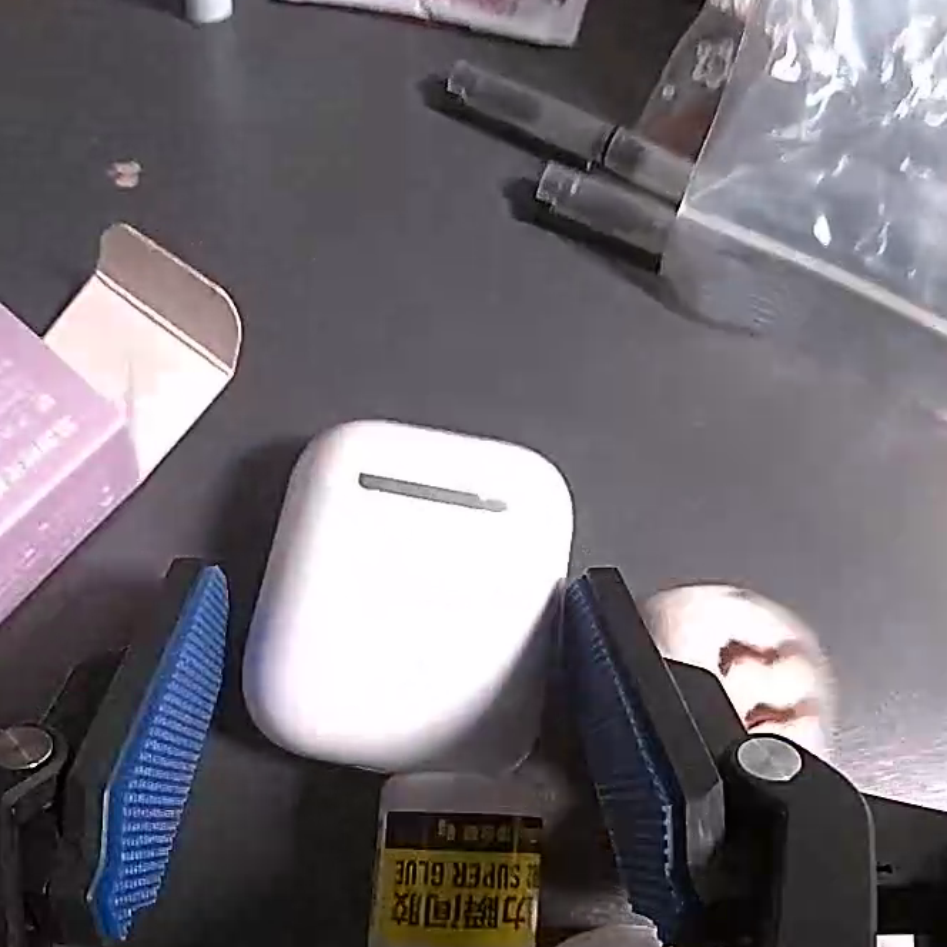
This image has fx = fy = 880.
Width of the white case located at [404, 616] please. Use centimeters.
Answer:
Something like 4 cm.
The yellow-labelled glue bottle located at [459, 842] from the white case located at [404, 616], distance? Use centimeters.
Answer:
Straight line: 3 cm.
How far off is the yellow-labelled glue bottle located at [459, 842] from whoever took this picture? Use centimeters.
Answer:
The yellow-labelled glue bottle located at [459, 842] sits about 10 cm away.
